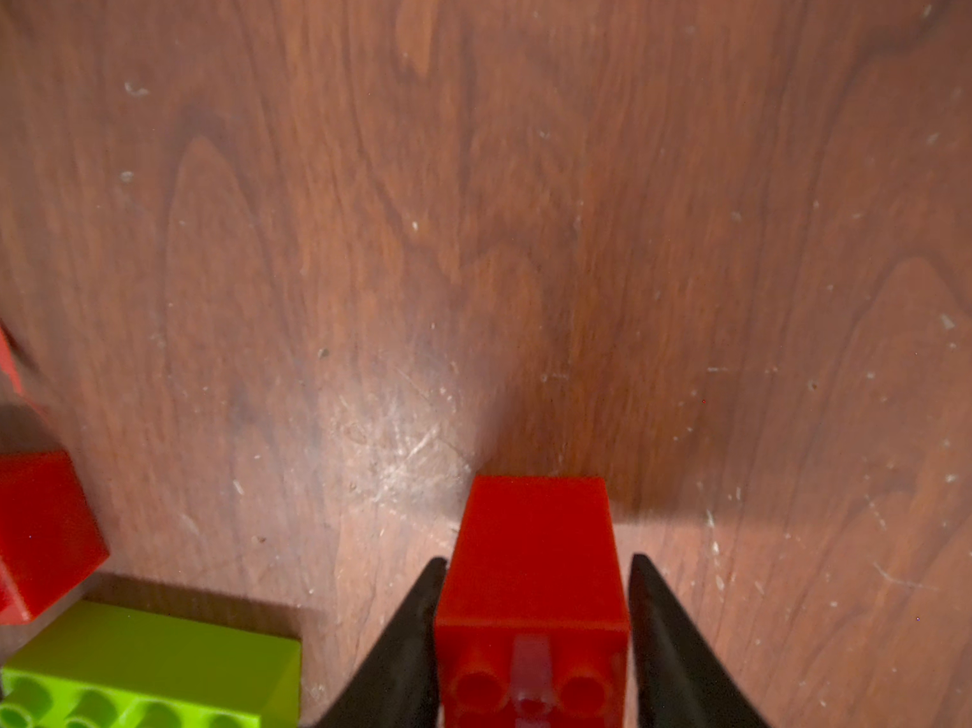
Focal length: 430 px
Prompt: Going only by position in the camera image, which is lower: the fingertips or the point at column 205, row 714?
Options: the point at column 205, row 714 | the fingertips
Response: the point at column 205, row 714

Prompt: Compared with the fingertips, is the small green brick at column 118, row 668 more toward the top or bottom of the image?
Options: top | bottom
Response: bottom

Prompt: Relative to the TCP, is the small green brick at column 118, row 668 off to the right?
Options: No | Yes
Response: No

